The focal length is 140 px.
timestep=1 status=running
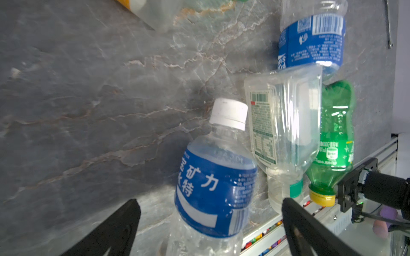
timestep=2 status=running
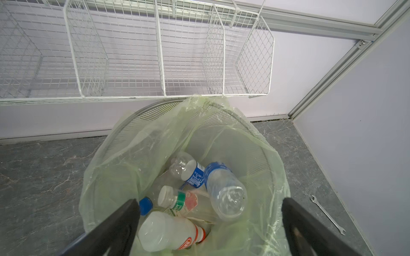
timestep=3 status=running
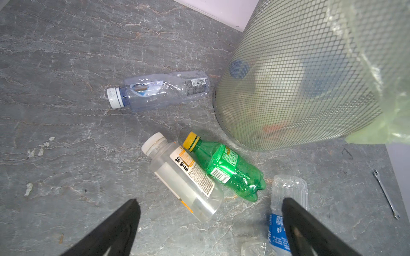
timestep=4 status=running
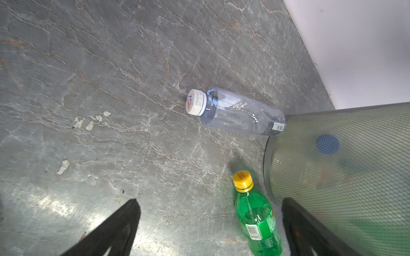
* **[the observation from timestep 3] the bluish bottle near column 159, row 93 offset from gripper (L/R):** Left by 8.2 cm.
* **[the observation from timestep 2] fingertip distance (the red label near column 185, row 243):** 26.8 cm.
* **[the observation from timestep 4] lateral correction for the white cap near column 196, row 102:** Left by 1.2 cm.
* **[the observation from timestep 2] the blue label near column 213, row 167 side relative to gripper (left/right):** Right.
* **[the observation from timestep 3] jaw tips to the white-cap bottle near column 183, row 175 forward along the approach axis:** 10.2 cm.
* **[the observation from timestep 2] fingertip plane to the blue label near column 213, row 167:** 19.4 cm.
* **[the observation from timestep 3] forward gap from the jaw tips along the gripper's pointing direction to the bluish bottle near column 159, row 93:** 19.2 cm.
